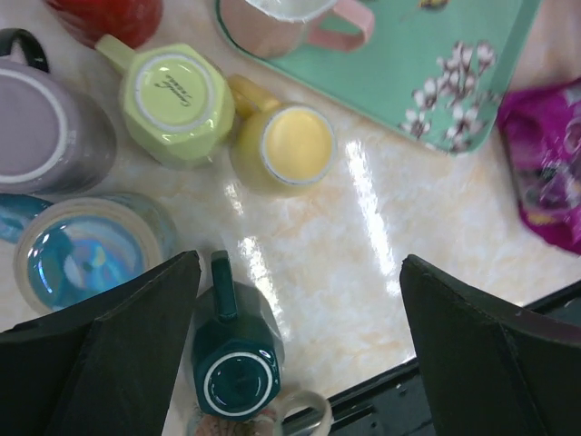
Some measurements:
(1) Which direction, left or right, would you tug the teal tray seen at <430, 76> to get it nearer the middle of the image?
Solution: Left
(2) After turning the image a quarter turn clockwise, would the black handle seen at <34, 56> sit below or above the mug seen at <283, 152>?
Solution: Above
(3) Would a gripper moving from the mug to the purple pouch need to go rightward in the frame?
Solution: Yes
(4) Scanning the gripper left-to-right across the camera view, does it line up with the black handle after or before crossing where it is now?
Solution: Before
(5) Compared with the right side of the image, does the left side show less or more of the teal tray seen at <430, 76>?
Solution: Less
(6) Swinging the camera left or right: which one points it more away from the purple pouch?
Solution: Left
